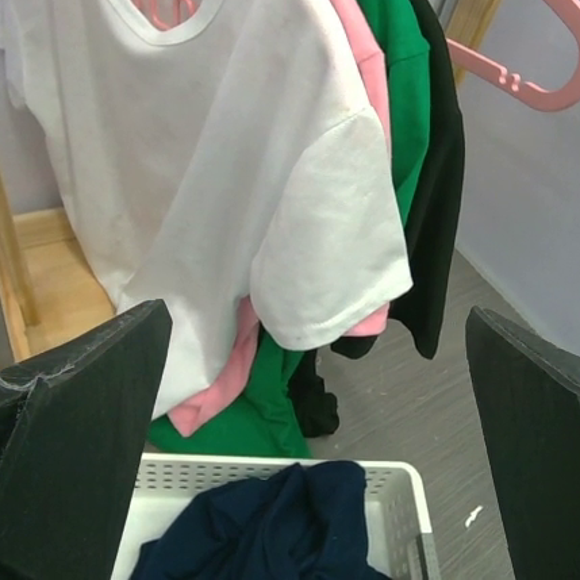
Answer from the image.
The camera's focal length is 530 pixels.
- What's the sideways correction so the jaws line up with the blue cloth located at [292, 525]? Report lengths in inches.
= left: 0.9
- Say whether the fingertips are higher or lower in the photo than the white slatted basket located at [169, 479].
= higher
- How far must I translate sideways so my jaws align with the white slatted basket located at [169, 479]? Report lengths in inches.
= left: 5.7
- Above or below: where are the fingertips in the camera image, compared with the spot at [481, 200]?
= below
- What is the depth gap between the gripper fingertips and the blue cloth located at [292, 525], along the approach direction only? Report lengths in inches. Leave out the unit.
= 0.8
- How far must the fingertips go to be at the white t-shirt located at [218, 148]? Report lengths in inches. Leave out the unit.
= 9.7
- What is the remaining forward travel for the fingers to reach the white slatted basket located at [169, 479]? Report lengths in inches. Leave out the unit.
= 2.8
